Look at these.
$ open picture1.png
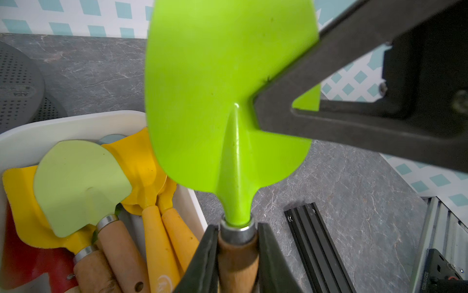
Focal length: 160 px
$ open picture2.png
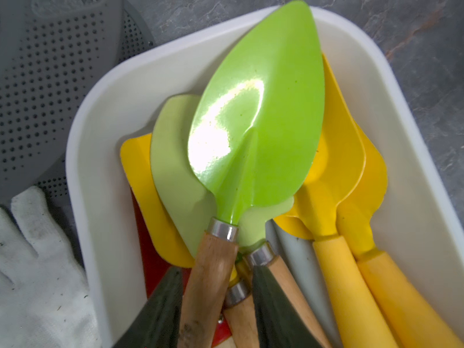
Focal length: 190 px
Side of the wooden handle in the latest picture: right.
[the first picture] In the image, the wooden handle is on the left.
